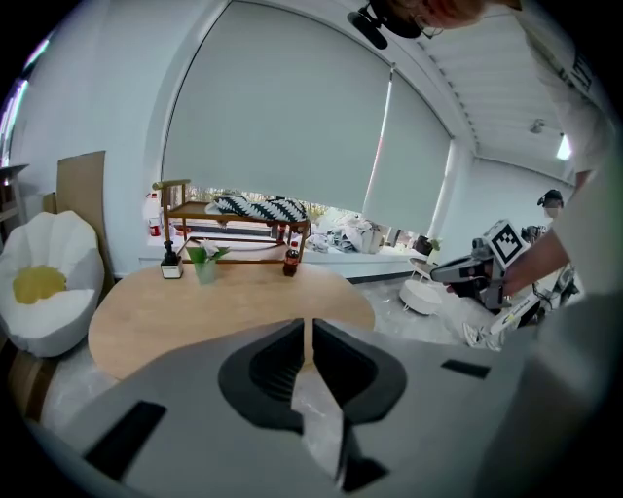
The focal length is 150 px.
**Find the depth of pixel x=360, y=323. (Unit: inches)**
Somewhere near 18.4 in.

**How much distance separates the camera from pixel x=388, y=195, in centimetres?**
I'd say 149.2 cm.

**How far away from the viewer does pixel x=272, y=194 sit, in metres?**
Close to 1.048 m.

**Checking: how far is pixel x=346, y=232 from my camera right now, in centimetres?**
Its depth is about 135.0 cm.

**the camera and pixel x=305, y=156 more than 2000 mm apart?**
no

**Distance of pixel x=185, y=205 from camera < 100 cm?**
yes

